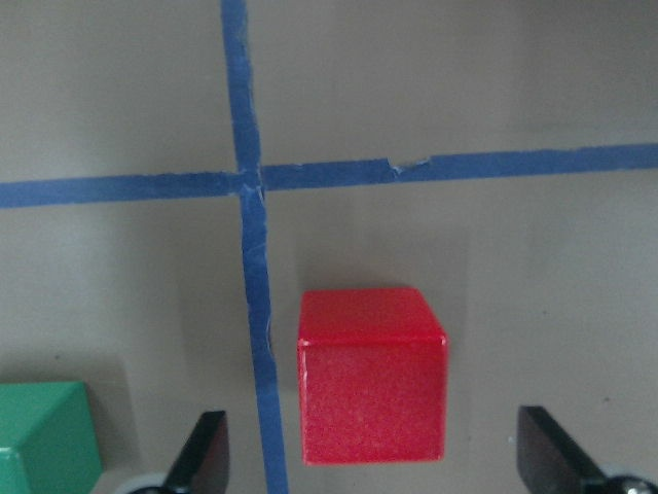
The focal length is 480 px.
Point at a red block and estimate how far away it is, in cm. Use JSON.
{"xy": [371, 345], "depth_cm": 15.3}
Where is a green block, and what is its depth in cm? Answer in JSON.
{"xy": [48, 450], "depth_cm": 17.7}
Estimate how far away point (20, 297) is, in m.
0.195
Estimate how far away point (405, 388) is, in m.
0.156
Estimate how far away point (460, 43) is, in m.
0.175
